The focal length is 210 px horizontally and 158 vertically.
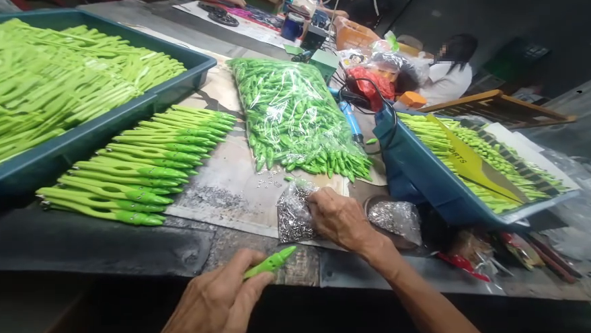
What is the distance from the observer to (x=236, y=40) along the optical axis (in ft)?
2.325

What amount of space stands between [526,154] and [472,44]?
1.223 metres

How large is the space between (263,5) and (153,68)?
1251 millimetres

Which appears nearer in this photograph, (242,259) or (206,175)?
(242,259)

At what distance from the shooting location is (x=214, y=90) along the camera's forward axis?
47.5 centimetres

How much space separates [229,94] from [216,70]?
13.1 centimetres

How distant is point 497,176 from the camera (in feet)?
1.157

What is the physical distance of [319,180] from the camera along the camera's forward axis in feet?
1.349

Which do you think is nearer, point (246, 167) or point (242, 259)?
point (242, 259)

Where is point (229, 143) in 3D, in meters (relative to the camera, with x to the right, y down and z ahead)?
(-0.122, -0.059, 0.395)

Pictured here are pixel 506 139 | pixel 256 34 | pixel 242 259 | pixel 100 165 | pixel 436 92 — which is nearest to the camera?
pixel 242 259

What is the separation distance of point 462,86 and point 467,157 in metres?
1.350

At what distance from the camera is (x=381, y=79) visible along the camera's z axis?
0.750m

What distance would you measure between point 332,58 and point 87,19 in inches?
24.34

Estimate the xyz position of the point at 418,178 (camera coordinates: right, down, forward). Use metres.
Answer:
(0.210, 0.024, 0.358)

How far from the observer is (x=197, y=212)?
303 millimetres

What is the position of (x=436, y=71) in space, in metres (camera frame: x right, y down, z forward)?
(0.925, -0.829, 1.222)

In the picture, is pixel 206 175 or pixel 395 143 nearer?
pixel 206 175

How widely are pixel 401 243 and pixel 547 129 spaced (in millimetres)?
1401

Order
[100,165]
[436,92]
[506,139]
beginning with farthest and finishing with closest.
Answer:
[436,92] → [506,139] → [100,165]

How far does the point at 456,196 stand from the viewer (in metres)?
0.302

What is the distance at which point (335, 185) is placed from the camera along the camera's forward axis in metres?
0.418

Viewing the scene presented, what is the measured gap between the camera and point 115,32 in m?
0.403
